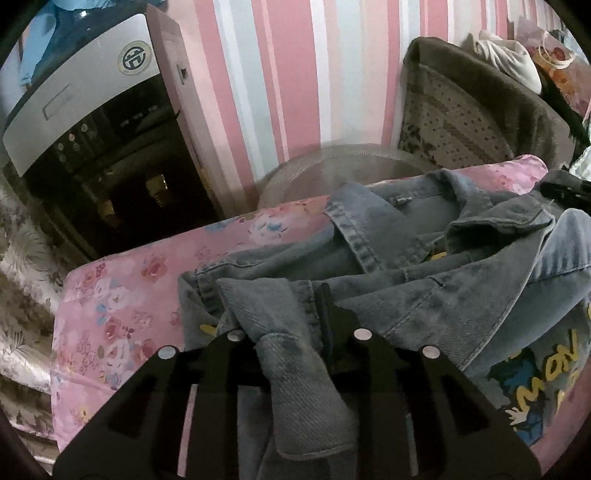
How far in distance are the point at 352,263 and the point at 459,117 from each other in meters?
0.62

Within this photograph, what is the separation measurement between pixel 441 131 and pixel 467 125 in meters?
0.11

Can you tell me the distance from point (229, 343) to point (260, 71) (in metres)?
0.63

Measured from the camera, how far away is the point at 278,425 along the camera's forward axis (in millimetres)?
52

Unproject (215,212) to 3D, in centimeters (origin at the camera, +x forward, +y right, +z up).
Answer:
(40.2, -14.6, 4.5)

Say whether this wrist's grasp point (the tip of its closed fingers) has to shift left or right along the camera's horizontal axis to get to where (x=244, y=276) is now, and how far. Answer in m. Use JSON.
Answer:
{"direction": "left", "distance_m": 0.037}

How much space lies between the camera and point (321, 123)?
0.65m

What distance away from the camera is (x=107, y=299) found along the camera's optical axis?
19.0cm

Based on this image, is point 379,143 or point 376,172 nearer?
point 376,172

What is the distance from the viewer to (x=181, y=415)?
51mm

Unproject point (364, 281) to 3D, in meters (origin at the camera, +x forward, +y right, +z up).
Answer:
(0.135, 0.043, -0.028)

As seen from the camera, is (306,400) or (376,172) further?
(376,172)

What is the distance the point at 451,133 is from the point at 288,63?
1.655 ft

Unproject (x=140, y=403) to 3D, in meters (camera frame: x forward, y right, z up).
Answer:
(0.044, -0.049, -0.053)

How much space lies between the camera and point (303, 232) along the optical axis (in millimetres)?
223

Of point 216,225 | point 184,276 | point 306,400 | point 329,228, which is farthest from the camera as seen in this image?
point 216,225

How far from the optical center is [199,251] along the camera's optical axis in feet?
0.73

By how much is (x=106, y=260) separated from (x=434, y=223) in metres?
0.40

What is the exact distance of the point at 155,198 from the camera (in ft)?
1.24

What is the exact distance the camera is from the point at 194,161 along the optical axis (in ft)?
1.06

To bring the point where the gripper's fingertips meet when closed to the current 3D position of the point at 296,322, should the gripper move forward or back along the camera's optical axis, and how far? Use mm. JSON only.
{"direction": "back", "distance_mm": 40}

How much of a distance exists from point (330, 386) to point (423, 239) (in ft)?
0.45

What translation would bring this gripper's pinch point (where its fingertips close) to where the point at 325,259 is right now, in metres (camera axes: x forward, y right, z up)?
(0.040, 0.023, 0.018)

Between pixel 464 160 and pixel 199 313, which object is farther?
pixel 464 160

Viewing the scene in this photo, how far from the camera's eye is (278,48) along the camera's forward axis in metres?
0.44

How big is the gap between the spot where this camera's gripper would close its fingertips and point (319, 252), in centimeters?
5.1

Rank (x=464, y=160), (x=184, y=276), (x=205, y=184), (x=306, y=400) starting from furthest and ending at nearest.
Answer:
(x=464, y=160)
(x=205, y=184)
(x=184, y=276)
(x=306, y=400)
